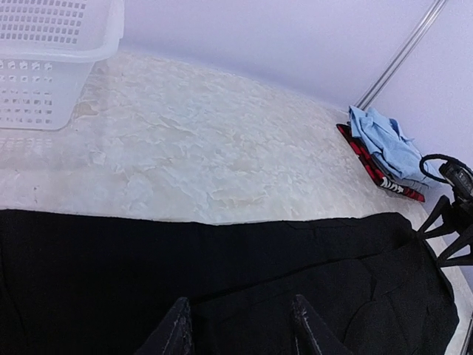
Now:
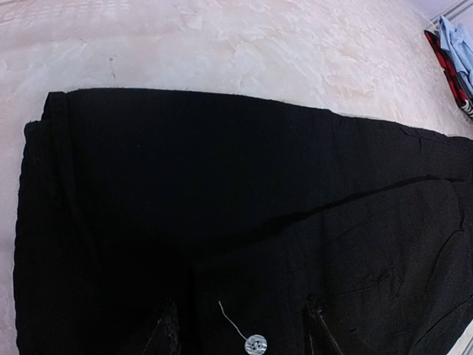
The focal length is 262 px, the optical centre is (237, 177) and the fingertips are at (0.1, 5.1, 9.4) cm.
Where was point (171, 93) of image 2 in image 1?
[65, 217]
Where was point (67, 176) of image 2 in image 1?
out of view
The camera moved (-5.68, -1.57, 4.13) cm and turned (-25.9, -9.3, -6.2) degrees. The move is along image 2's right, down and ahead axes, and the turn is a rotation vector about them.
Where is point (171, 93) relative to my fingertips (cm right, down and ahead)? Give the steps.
In image 1: (65, 217)
Lens distortion: too large to triangulate
Depth ≈ 12.7 cm
Right of the camera ≈ -3.4 cm
Down from the camera ≈ -4.3 cm
From the fingertips = (right, down, depth) - fingertips = (-3.4, -4.3, 12.7) - (0.1, 5.1, 9.4) = (-3.5, -9.4, 3.3) cm
If I closed now, would that point be between the fingertips? no
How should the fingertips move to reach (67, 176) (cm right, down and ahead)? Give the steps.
In image 1: out of view, so can't triangulate
Depth ≈ 10.0 cm
Right of the camera ≈ -7.6 cm
Down from the camera ≈ -0.1 cm
From the fingertips = (right, down, depth) - fingertips = (-7.6, -0.1, 10.0) - (0.1, 5.1, 9.4) = (-7.7, -5.2, 0.6) cm
If I closed now, would that point be between the fingertips? no
